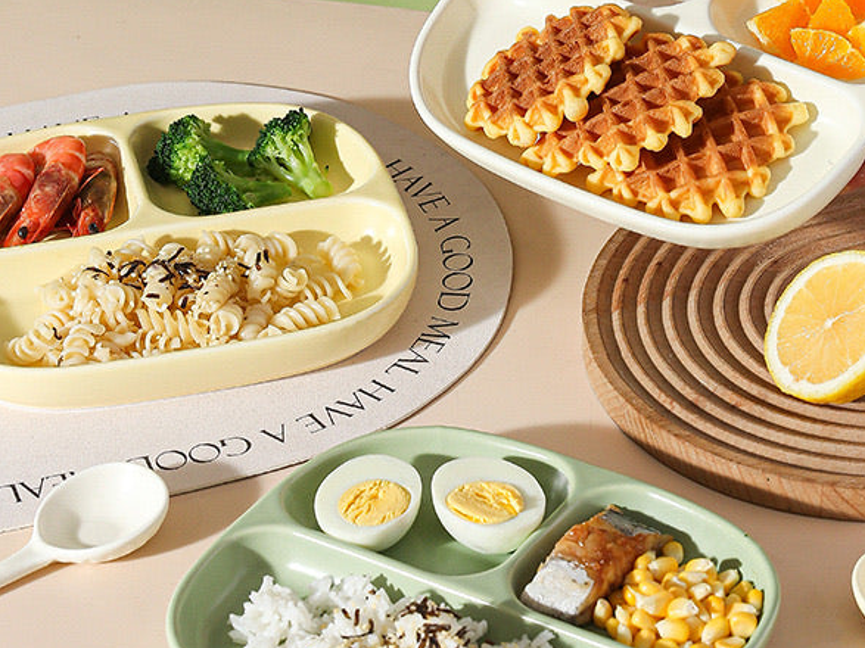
which one closer to camera, the grilled fish piece or pixel (x=491, y=354)?
The grilled fish piece
camera to the waffle at (x=711, y=153) distance pls
Approx. 81.7 cm
What's the camera's distance to the lemon half at (x=836, y=329)?
Approx. 79.5 cm
